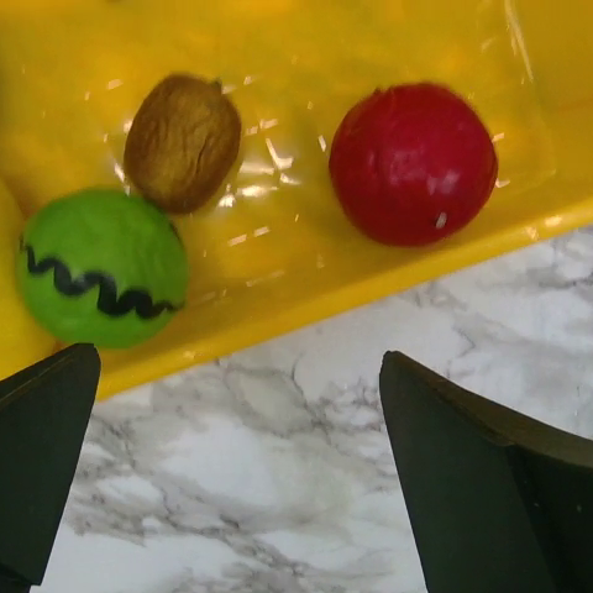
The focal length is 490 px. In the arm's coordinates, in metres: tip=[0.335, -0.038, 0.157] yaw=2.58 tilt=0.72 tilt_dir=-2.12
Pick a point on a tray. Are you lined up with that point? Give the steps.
Tray: pixel (264, 303)
Going straight down, the gripper lands at: (243, 315)
Offset right in the image ≈ 0.010 m
Offset up in the image ≈ 0.004 m
Image right, in the arm's axes = (cos(yaw), sin(yaw)) = (cos(2.58), sin(2.58)) = (-0.846, 0.533)
Image up, in the arm's axes = (-sin(yaw), cos(yaw)) = (-0.533, -0.846)
Move = offset right · image right + offset up · image up = 0.010 · (-0.846, 0.533) + 0.004 · (-0.533, -0.846) = (-0.011, 0.002) m
Goal = tip + move = (0.335, -0.038) + (-0.011, 0.002) = (0.324, -0.036) m
Distance to move = √((-0.011)² + 0.002²) = 0.011 m
Lined up (within 0.02 m)? 0.011 < 0.02, so yes
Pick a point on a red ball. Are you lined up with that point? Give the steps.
Red ball: pixel (413, 161)
Going straight down, the gripper lands at: (243, 315)
Offset right in the image ≈ 0.071 m
Offset up in the image ≈ 0.069 m
Image right, in the arm's axes = (cos(yaw), sin(yaw)) = (cos(2.58), sin(2.58)) = (-0.846, 0.533)
Image up, in the arm's axes = (-sin(yaw), cos(yaw)) = (-0.533, -0.846)
Move = offset right · image right + offset up · image up = 0.071 · (-0.846, 0.533) + 0.069 · (-0.533, -0.846) = (-0.097, -0.021) m
Goal = tip + move = (0.335, -0.038) + (-0.097, -0.021) = (0.238, -0.059) m
Distance to move = √((-0.097)² + (-0.021)²) = 0.099 m
Lined up (within 0.02 m)? 0.099 ≥ 0.02, so no
